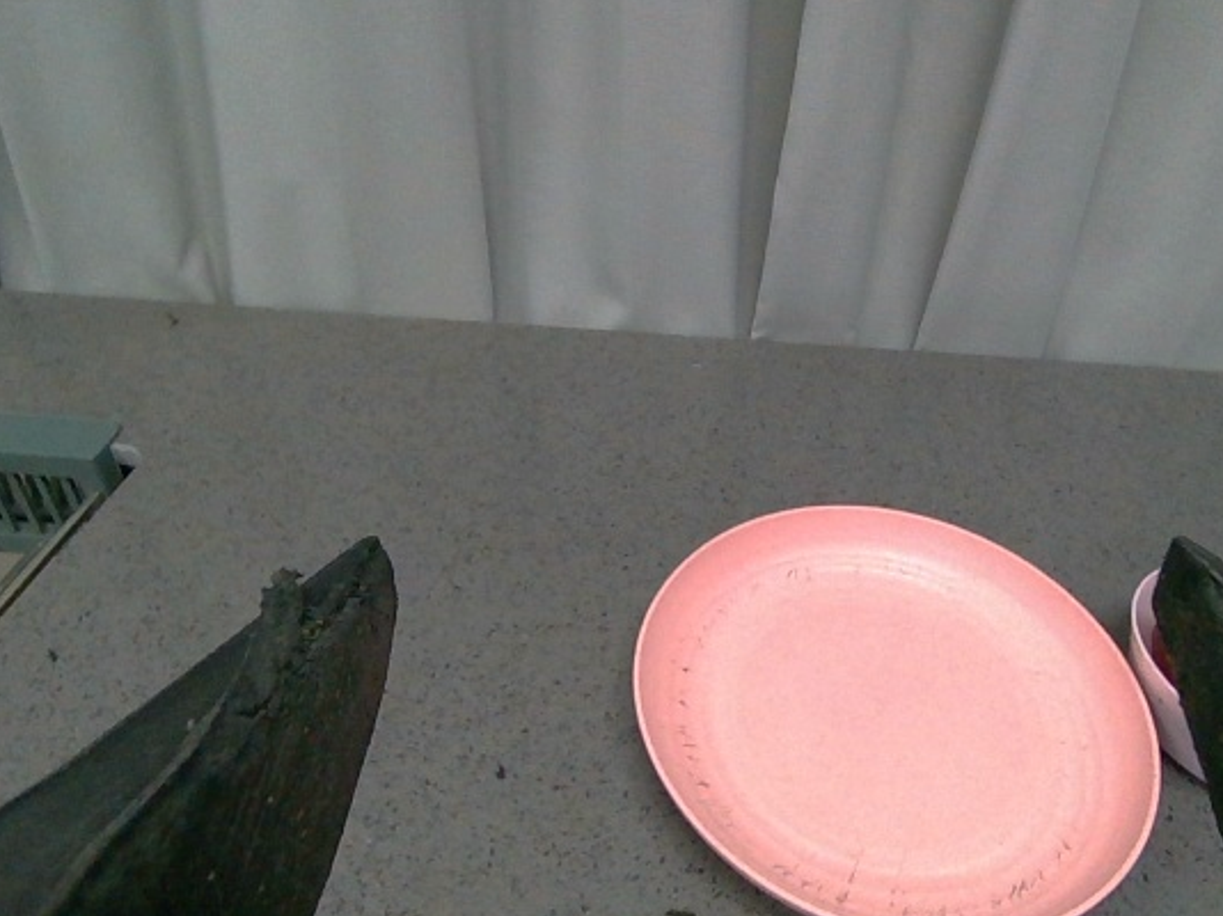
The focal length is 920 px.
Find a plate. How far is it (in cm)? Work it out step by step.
Pixel: (894, 713)
Endpoints: (637, 721), (1153, 721)
Size in the image = 1153 - 637 = 516 px
Actual size ~ 22.4 cm
Depth = focal length * actual size / size in the image = 920 * 22.4 / 516 = 39.9 cm
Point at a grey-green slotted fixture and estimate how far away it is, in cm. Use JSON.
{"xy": [19, 482], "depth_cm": 57.0}
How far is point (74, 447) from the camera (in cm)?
56.3
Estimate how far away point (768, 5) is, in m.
0.58
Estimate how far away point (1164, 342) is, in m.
0.70
